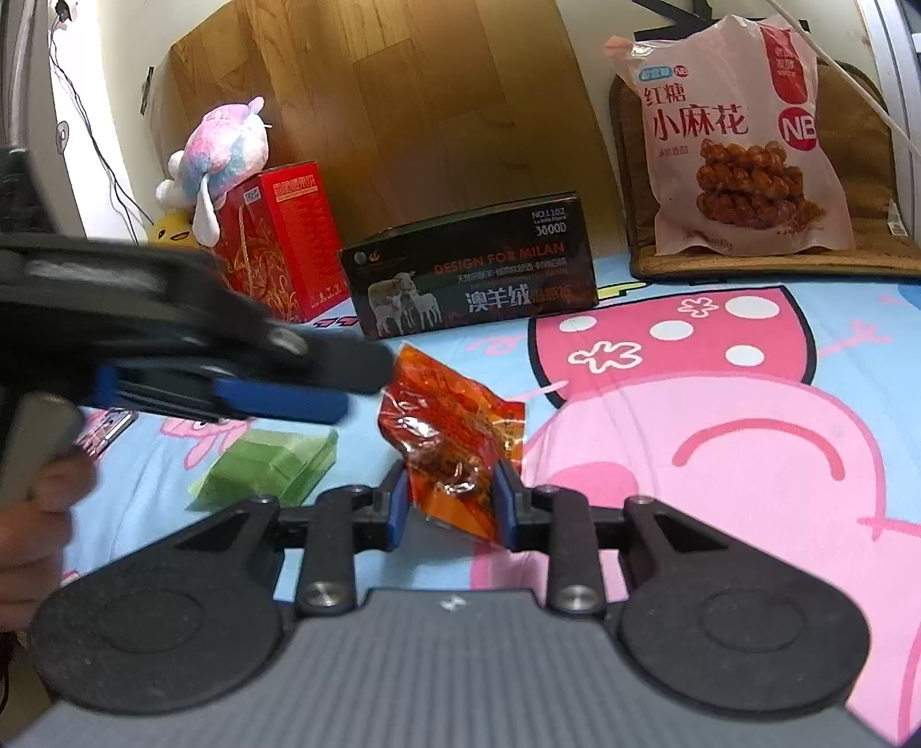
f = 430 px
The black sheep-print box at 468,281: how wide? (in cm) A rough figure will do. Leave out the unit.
9
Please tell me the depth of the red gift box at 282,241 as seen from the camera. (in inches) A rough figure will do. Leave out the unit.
19
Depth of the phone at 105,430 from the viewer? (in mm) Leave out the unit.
348
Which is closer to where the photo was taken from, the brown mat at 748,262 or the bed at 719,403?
bed
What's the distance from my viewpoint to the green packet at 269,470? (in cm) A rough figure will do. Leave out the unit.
20
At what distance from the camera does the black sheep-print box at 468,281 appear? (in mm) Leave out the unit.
327
